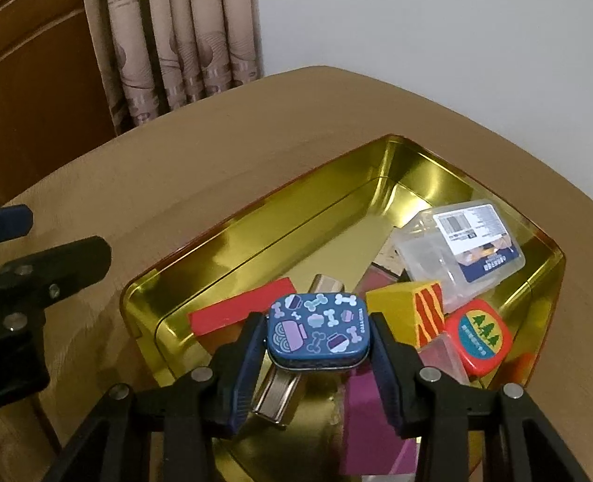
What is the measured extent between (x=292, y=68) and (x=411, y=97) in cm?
34.7

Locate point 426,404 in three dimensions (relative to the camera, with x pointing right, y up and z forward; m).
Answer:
(0.035, -0.046, 0.064)

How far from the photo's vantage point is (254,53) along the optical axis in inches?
26.20

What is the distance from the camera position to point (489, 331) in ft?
0.46

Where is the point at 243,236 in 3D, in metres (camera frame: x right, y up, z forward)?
(-0.035, 0.003, 0.185)

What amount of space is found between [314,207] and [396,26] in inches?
16.33

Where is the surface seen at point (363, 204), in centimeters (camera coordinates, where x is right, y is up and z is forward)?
(5.6, 3.1, 23.7)

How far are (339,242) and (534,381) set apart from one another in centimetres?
19.1

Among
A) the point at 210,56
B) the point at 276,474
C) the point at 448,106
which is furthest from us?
the point at 210,56

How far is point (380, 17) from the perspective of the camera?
1.260 ft

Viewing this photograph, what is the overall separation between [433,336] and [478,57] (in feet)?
1.40

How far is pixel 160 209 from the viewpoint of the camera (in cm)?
25.0

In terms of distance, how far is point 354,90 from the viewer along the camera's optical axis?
0.43 m

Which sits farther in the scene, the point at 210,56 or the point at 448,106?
the point at 210,56

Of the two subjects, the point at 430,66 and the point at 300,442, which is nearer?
the point at 300,442

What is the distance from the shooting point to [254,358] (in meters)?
0.09

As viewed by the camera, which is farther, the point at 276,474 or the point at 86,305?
the point at 86,305

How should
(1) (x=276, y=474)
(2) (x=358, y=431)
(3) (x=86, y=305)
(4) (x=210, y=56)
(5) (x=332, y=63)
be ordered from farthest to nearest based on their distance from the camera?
1. (4) (x=210, y=56)
2. (5) (x=332, y=63)
3. (3) (x=86, y=305)
4. (1) (x=276, y=474)
5. (2) (x=358, y=431)

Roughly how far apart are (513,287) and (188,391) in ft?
0.75

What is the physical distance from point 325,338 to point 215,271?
0.11 meters

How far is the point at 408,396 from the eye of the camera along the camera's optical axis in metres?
0.07

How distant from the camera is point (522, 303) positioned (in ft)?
0.55

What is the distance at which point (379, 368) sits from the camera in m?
0.09
